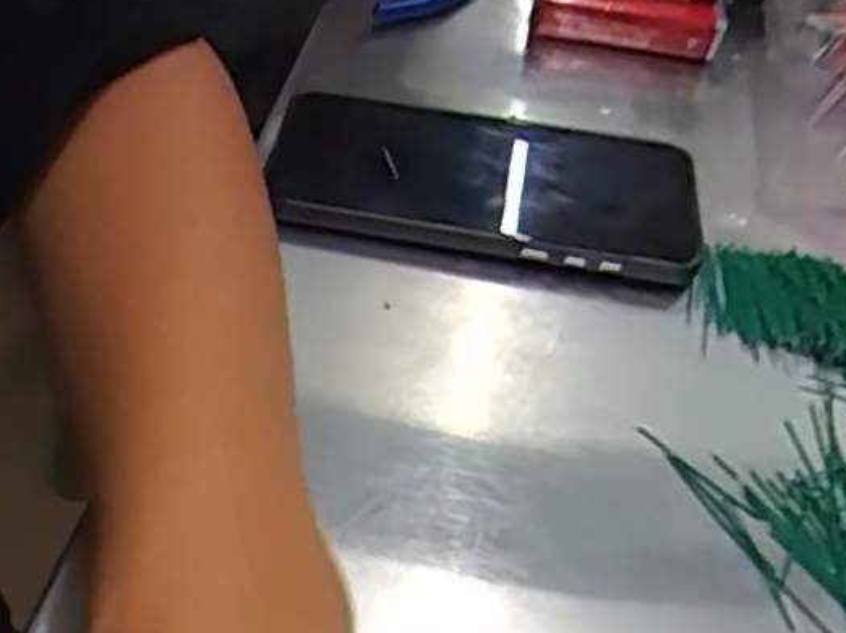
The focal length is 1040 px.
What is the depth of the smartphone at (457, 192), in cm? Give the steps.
Edges: (269, 151), (700, 223)
Physical size across the view ~ 17.2 cm
Size in the image = sqrt((700 - 269)**2 + (223 - 151)**2) = 437 px
Depth = focal length * physical size / size in the image = 1040 * 17.2 / 437 = 40.9 cm
